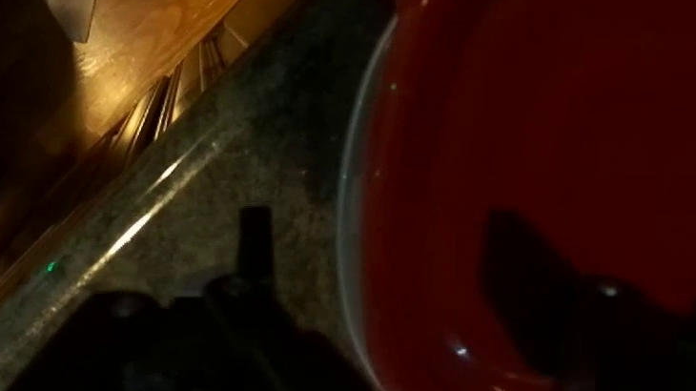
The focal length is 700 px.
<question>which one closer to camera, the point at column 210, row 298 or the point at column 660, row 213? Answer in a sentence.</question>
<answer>Looking at the point at column 210, row 298 and the point at column 660, row 213, what sits nearer the lens is the point at column 210, row 298.</answer>
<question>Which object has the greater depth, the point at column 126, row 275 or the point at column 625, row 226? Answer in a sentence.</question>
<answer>Measured from the camera, the farther of the point at column 126, row 275 and the point at column 625, row 226 is the point at column 126, row 275.</answer>
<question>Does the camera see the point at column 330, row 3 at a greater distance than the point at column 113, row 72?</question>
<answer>no</answer>
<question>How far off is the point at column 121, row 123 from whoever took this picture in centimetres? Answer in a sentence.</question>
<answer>As far as I can tell, the point at column 121, row 123 is 114.8 centimetres from the camera.</answer>
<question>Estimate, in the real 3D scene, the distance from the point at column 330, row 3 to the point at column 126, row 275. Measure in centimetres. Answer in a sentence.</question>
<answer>As the crow flies, the point at column 330, row 3 to the point at column 126, row 275 is 12.9 centimetres.</answer>
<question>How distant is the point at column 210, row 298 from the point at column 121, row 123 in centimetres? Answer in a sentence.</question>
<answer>The 3D distance between the point at column 121, row 123 and the point at column 210, row 298 comes to 109.7 centimetres.</answer>
